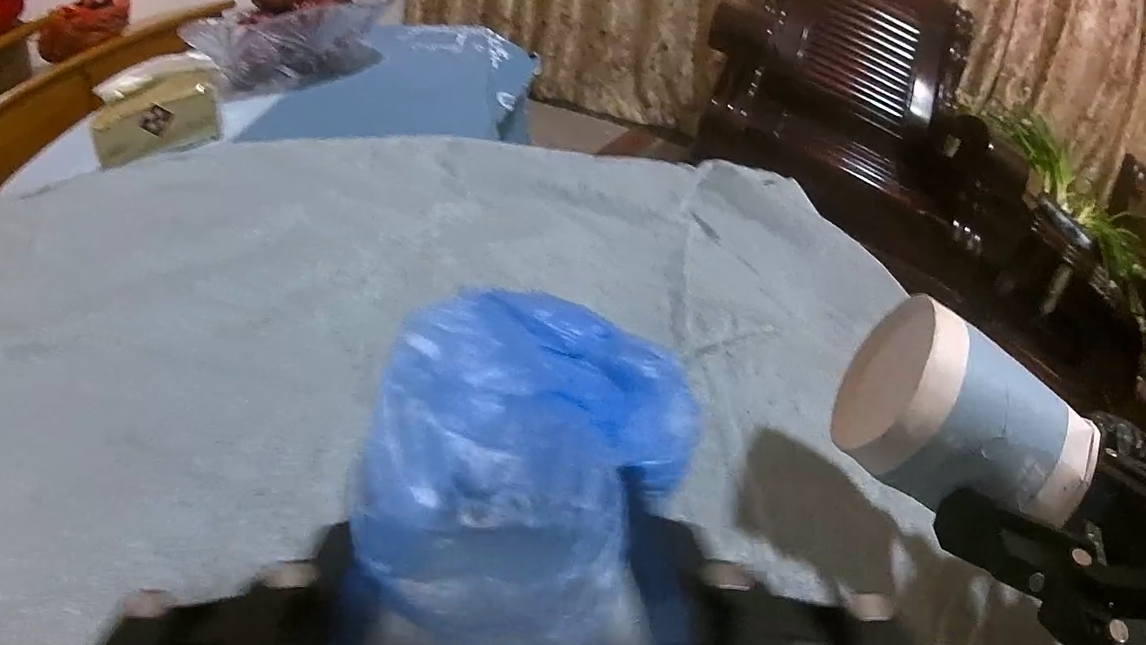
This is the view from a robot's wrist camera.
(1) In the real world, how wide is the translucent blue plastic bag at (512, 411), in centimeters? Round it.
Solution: ~6 cm
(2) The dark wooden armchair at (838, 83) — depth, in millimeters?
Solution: ~1139 mm
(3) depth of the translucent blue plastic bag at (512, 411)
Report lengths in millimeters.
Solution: ~101 mm
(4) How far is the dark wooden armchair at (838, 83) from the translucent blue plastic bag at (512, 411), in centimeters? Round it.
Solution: ~170 cm
